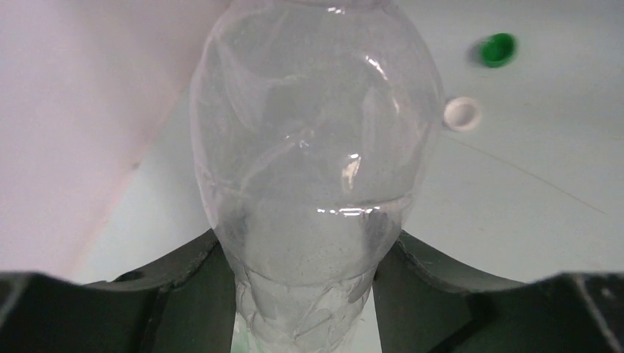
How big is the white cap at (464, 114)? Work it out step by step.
Actual span ≈ 3.2 cm
Edges: (444, 114), (480, 114)
Span in pixels = 480 − 444 = 36 px
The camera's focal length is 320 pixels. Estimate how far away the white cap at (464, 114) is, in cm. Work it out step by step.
Depth = focal length × actual span / span in pixels = 320 × 3.2 / 36 = 28.4 cm
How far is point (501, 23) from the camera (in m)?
0.307
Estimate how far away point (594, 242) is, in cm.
23.2
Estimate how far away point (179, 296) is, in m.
0.065
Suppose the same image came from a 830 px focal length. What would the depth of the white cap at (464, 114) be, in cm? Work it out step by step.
Depth = focal length × actual span / span in pixels = 830 × 3.2 / 36 = 73.8 cm
